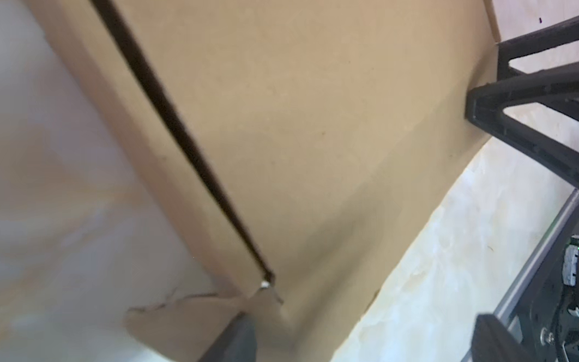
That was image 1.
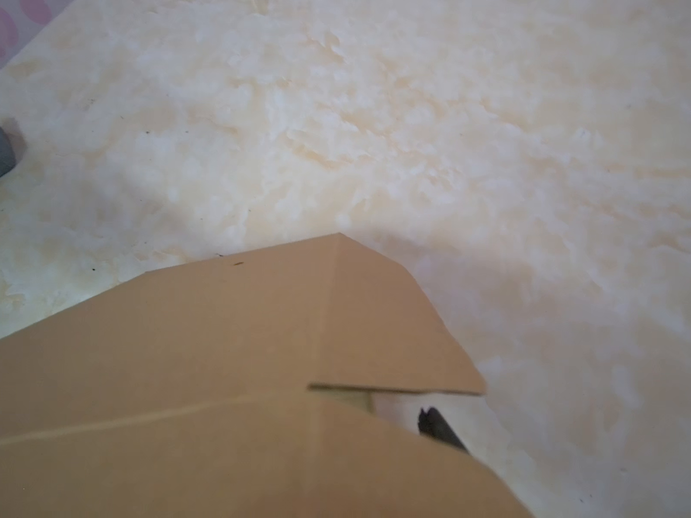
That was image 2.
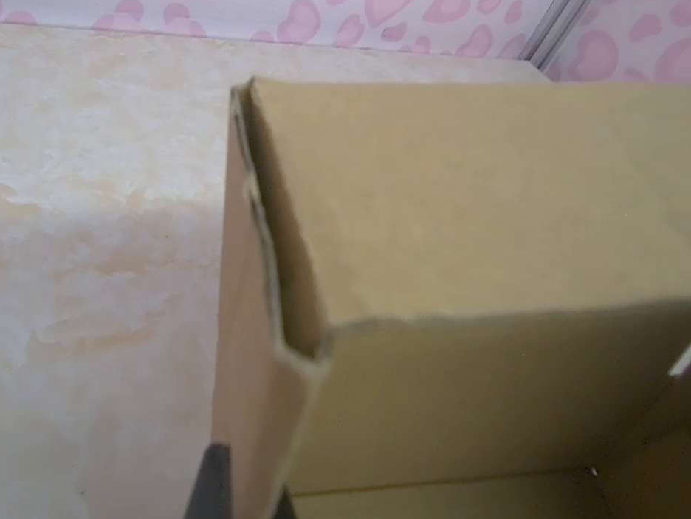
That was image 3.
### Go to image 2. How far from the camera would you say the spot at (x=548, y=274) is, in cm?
22.2 cm

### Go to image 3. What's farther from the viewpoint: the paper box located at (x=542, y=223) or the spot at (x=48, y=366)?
the spot at (x=48, y=366)

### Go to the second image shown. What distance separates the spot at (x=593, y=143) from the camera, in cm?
24.8 cm

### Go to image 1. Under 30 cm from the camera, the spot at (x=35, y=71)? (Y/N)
Y

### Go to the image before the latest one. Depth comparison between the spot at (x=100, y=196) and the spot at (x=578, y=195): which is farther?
the spot at (x=100, y=196)

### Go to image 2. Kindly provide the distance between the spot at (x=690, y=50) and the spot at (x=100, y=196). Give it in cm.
57.7 cm

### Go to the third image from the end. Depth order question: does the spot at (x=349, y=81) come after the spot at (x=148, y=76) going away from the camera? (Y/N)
Y

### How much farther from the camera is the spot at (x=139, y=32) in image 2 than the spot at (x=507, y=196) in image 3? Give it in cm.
29.1 cm

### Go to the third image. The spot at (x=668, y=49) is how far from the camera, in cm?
71.4 cm

